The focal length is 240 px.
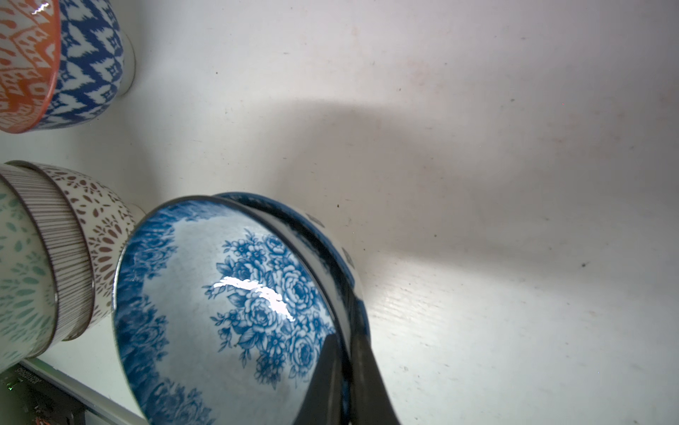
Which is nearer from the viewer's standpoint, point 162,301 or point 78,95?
point 162,301

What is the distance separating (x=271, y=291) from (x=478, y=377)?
130 millimetres

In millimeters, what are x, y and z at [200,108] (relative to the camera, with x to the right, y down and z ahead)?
(-98, -67, 167)

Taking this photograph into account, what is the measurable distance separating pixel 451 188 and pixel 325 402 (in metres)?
0.109

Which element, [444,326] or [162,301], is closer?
[162,301]

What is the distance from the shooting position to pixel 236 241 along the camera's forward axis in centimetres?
12.5

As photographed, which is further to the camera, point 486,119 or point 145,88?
point 145,88

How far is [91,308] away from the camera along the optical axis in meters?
0.144

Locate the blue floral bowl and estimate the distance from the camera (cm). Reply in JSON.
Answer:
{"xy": [235, 294], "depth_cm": 13.7}

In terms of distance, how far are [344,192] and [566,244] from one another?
4.57 inches

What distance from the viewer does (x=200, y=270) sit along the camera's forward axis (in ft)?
0.416

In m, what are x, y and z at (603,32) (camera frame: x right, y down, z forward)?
(0.113, -0.072, 0.102)

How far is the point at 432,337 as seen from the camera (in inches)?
5.70

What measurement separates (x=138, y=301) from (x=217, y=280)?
0.034m

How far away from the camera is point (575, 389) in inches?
4.98

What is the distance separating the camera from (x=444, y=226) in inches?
5.23

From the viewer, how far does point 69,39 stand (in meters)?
0.125

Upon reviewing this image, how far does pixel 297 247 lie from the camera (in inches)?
3.07
